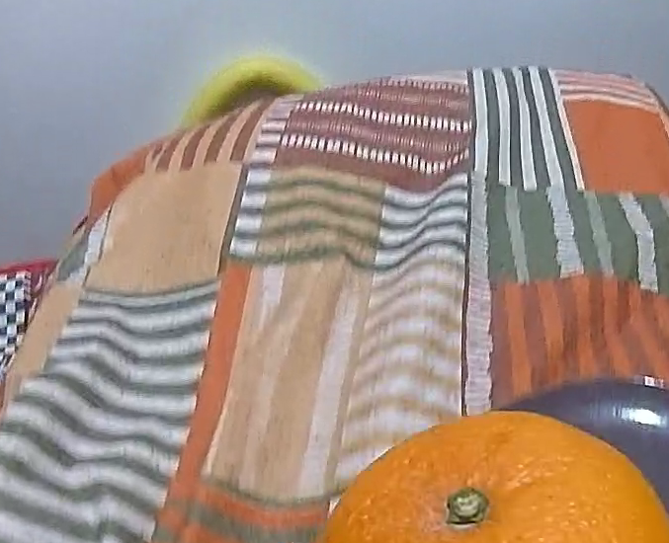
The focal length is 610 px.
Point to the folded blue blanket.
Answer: I don't see the folded blue blanket anywhere in the frame.
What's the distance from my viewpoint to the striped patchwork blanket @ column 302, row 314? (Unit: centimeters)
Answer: ~40.2 cm.
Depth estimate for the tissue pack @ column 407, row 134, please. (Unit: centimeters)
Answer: I'd need a view that shows the tissue pack, and this one doesn't.
